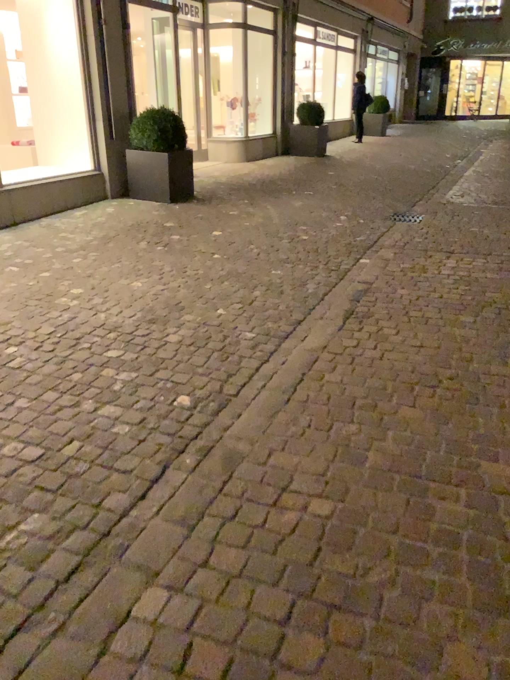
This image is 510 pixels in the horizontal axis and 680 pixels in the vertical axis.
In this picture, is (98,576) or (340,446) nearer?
(98,576)

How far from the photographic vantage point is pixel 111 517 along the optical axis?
192 centimetres

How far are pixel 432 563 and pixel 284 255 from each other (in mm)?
3493

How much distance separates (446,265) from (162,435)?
3.08 metres

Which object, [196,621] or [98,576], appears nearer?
[196,621]

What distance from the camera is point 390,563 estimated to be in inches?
66.6

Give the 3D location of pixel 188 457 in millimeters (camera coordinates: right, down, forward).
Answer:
(-258, 491, 2242)

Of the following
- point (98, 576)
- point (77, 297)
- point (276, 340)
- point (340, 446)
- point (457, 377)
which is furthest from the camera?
point (77, 297)

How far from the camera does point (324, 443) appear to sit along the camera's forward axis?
2.30 meters

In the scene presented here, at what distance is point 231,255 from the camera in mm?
4840

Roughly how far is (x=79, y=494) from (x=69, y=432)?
1.36ft

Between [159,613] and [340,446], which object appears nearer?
[159,613]

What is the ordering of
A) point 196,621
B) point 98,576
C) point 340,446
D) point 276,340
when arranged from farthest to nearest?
point 276,340
point 340,446
point 98,576
point 196,621

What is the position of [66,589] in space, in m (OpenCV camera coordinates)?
(-0.54, 0.74, 1.64)

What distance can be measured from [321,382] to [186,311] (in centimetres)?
123

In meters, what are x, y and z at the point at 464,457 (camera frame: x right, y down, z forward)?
(0.81, 0.48, 2.19)

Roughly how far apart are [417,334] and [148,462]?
71.4 inches

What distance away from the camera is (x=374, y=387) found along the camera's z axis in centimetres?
272

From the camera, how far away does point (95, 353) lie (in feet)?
10.1

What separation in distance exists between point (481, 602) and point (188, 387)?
1.59 meters

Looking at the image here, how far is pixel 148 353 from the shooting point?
122 inches

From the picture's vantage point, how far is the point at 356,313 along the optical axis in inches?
144

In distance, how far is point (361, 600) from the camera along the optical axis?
157 cm
